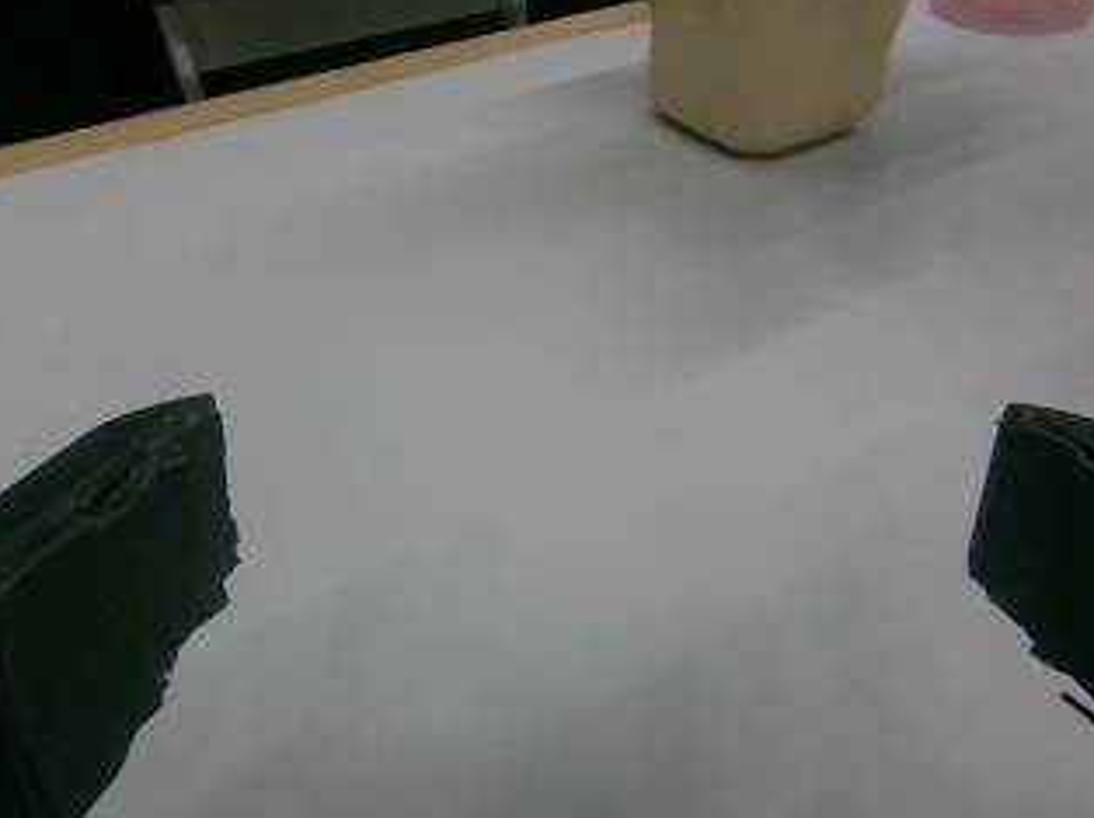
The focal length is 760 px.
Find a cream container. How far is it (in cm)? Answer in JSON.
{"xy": [778, 64], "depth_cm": 28.6}
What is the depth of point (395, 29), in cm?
171.2
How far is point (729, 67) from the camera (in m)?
0.30
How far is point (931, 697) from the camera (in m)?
0.15
